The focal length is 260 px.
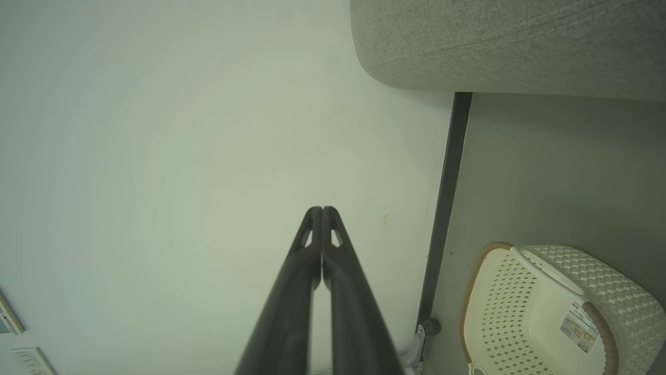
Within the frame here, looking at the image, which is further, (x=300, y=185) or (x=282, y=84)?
(x=300, y=185)

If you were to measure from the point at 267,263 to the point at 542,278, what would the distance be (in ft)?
2.05

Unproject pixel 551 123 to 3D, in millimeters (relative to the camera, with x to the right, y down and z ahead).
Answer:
(394, -151, 448)

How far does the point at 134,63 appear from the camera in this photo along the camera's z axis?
18.72 inches

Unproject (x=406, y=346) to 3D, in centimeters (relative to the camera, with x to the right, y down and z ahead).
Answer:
(29.7, 56.2, 102.6)

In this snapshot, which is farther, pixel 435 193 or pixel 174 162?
pixel 435 193

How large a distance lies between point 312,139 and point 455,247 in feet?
1.74

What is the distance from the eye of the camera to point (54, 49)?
17.12 inches

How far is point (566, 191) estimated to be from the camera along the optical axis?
437 millimetres

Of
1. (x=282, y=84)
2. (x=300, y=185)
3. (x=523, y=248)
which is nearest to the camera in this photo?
(x=523, y=248)

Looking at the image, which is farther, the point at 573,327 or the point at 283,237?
the point at 283,237

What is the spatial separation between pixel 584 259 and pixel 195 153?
0.75 meters

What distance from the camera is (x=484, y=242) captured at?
0.65m

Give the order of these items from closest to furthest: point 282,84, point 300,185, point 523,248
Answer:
point 523,248
point 282,84
point 300,185

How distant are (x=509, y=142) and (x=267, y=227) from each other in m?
0.61

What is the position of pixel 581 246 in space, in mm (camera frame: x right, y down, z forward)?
(424, 67, 420)

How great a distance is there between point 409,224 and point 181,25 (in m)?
0.71

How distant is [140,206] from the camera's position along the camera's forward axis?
591 millimetres

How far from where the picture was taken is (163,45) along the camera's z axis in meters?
0.47

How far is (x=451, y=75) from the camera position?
0.26 metres

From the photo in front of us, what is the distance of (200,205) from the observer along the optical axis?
626 mm

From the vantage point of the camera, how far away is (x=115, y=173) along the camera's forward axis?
1.801 ft

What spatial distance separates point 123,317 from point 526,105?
1.12 metres
